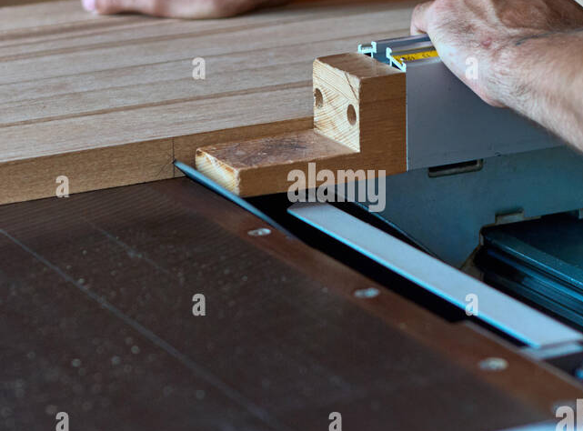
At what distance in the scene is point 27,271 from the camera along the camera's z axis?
3.09 feet

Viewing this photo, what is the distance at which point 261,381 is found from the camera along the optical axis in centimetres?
77

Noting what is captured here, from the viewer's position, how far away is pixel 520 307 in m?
0.87

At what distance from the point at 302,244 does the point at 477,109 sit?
9.7 inches

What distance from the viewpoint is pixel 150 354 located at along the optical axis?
811mm

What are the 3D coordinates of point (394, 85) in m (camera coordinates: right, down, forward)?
(0.08, -0.11, 1.11)

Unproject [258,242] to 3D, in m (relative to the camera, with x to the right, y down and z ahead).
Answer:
(-0.02, 0.02, 0.98)

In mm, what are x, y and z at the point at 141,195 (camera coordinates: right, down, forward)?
(-118, -16, 1086)

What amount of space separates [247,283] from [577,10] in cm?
42

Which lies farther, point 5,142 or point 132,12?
point 132,12

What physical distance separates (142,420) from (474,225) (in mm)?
534

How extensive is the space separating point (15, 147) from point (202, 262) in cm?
22

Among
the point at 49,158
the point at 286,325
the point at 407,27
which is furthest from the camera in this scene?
the point at 407,27

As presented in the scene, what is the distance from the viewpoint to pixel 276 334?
0.83 metres

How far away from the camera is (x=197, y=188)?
110 centimetres

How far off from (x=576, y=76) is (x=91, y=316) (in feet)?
1.26

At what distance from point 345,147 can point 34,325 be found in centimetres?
35

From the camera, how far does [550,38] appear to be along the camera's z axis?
105 centimetres

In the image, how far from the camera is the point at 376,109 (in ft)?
3.64

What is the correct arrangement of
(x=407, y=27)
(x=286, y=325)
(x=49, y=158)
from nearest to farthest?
(x=286, y=325)
(x=49, y=158)
(x=407, y=27)

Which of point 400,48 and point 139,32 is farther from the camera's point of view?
point 139,32

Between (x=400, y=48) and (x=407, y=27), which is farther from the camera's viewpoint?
(x=407, y=27)

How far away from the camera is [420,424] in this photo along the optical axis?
2.35 feet
